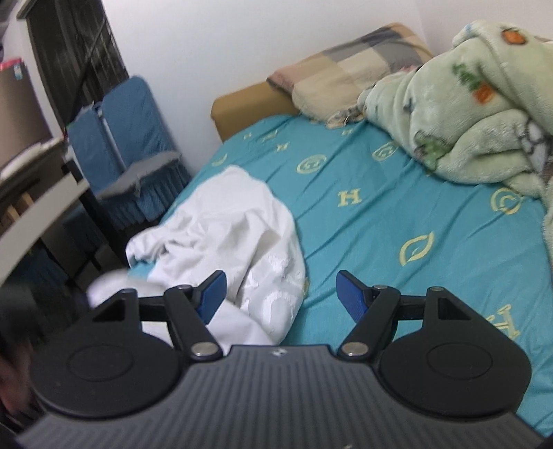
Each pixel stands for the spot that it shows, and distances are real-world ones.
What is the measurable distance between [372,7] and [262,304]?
1.30m

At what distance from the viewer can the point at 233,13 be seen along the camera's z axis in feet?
3.06

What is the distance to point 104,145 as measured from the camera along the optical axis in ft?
4.27

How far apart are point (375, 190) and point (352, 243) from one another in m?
0.15

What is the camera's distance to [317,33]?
3.171ft

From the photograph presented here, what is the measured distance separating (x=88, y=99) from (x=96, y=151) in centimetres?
43.6

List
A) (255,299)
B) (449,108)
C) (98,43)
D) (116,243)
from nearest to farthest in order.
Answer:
(255,299), (449,108), (116,243), (98,43)

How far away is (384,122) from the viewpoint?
54.7 cm

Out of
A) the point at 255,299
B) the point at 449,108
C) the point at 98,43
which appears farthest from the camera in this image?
the point at 98,43

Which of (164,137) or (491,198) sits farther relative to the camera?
(164,137)

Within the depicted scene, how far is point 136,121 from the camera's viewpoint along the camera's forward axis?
123.0 centimetres

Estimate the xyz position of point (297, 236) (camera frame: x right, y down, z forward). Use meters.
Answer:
(0.023, 0.031, 0.384)

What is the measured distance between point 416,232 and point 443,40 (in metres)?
1.03

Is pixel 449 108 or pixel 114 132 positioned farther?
pixel 114 132

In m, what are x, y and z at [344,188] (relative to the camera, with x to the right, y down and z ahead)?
(0.121, -0.052, 0.483)

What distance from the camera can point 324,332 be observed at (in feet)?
0.85

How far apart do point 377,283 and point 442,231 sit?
0.13 meters

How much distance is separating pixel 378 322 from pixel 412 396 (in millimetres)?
32

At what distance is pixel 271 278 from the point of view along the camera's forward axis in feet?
1.04

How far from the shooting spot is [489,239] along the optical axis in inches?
10.56

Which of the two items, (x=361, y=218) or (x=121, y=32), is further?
(x=121, y=32)

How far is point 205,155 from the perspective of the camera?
4.564 ft

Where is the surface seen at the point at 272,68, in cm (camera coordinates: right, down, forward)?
(-4.4, -70.2, 108.7)
